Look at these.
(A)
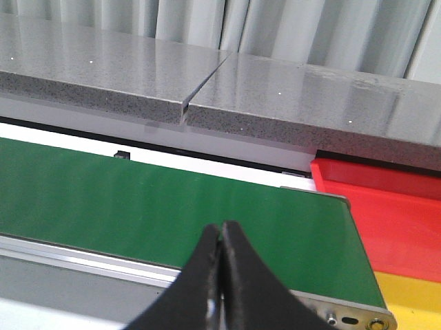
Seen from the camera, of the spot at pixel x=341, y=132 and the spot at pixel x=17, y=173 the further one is the spot at pixel x=341, y=132.
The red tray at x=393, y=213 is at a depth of 49.7 cm.
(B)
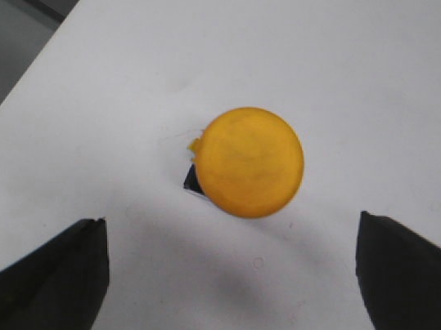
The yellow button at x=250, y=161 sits 13.9 cm from the camera.
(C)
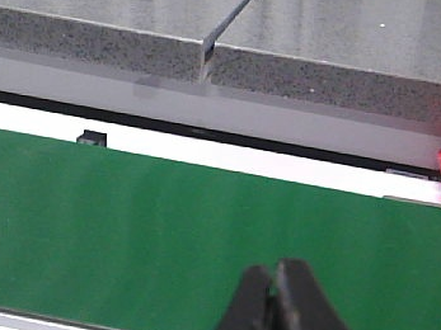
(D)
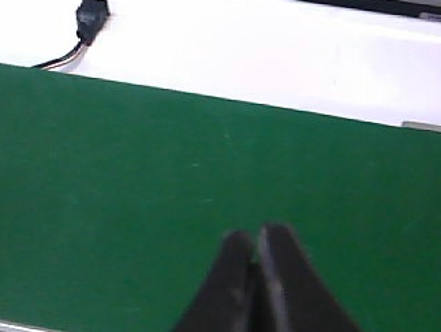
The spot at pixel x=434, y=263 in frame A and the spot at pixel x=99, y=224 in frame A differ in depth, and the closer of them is the spot at pixel x=99, y=224 in frame A.
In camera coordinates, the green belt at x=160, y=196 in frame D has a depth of 35.1 cm.
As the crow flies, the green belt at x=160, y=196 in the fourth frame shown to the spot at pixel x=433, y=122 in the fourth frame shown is 22.2 cm.
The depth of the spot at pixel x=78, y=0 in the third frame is 60.3 cm.
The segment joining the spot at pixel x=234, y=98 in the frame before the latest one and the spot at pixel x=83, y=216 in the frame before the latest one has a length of 25.7 cm.
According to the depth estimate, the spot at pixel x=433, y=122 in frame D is 47.0 cm from the camera.
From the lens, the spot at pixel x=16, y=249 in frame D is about 33.4 cm away.
